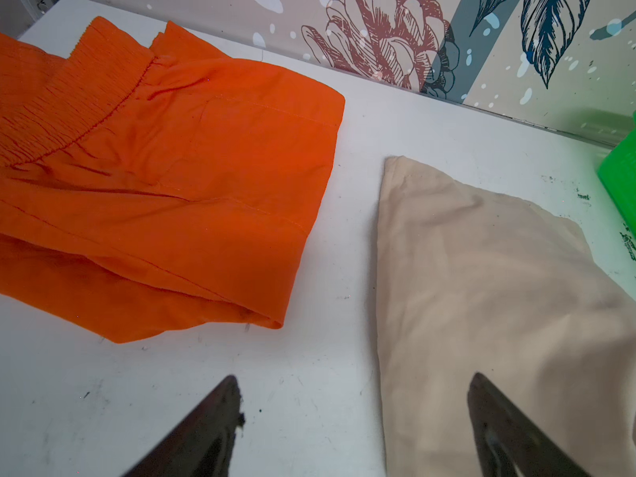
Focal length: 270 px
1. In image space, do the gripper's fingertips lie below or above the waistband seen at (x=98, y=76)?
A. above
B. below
B
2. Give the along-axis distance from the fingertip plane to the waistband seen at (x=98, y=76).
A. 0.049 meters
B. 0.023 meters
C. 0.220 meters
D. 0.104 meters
C
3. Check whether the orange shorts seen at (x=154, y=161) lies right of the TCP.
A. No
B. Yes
A
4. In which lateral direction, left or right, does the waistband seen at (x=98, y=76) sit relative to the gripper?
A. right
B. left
B
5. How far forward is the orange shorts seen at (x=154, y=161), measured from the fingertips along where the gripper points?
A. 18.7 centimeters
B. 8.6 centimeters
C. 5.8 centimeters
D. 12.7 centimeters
A
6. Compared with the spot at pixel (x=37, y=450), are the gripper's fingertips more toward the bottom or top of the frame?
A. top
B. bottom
A
